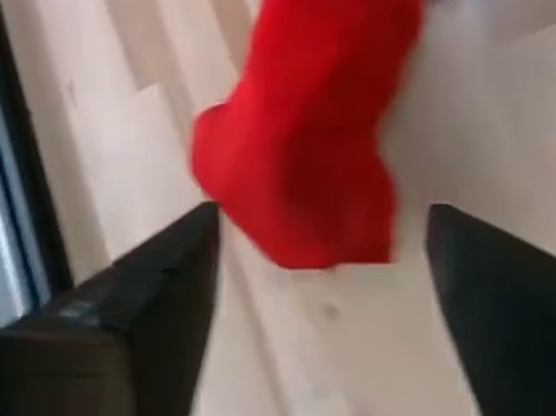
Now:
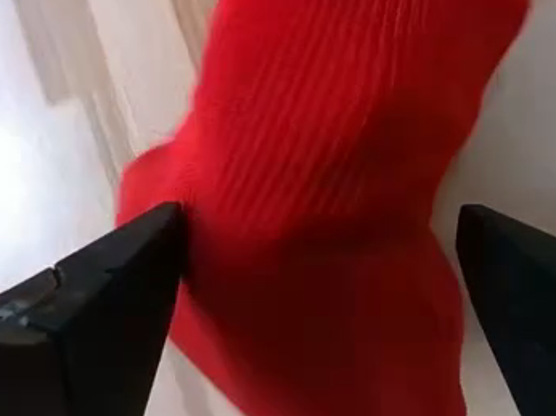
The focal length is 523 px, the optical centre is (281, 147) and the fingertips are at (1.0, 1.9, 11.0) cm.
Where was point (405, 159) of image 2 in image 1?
[352, 100]
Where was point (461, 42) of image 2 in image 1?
[381, 40]
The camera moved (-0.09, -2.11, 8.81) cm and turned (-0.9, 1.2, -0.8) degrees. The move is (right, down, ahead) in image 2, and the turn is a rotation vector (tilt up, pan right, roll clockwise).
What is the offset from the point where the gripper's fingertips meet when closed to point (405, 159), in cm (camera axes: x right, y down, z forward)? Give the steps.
Match in image 1: (352, 100)
Lens distortion: small
Corrected for the turn = (352, 100) rotated by (0.9, -1.2, 0.8) degrees = (342, 93)
Parallax in y = 93 - 159 = -66 px
Pixels from centre = 93 - 147 = -54 px
Depth = (focal length * move down - pixels from centre * move ahead) / parallax = (523 * (-2.11) - (-54) * 8.81) / (-66) = (-1103.53 - (-475.74)) / (-66) = -627.79 / (-66) = 9.5 cm
Right of the camera = (x - centre x) * depth / focal length = (405 - 281) * 9.5 / 523 = 2.3 cm
Down from the camera = (y - centre y) * depth / focal length = (159 - 147) * 9.5 / 523 = 0.2 cm
Offset = (right, down, depth) - fingertips = (2.3, 0.2, 9.5) - (1.0, 1.9, 11.0) = (1.3, -1.7, -1.5) cm
Between the fingers? no
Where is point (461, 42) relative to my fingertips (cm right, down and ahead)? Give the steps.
Match in image 1: (381, 40)
Lens distortion: small
Corrected for the turn = (381, 40) rotated by (0.9, -1.2, 0.8) degrees = (372, 33)
Parallax in x = 372 - 461 = -89 px
Pixels from centre = 372 - 281 = 91 px
Depth = (focal length * move right - pixels from centre * move ahead) / parallax = (523 * (-0.09) - 91 * 8.81) / (-89) = (-47.07 - 801.71) / (-89) = -848.78 / (-89) = 9.5 cm
Right of the camera = (x - centre x) * depth / focal length = (461 - 281) * 9.5 / 523 = 3.3 cm
Down from the camera = (y - centre y) * depth / focal length = (42 - 147) * 9.5 / 523 = -1.9 cm
Offset = (right, down, depth) - fingertips = (3.3, -1.9, 9.5) - (1.0, 1.9, 11.0) = (2.3, -3.8, -1.5) cm
Between the fingers? no
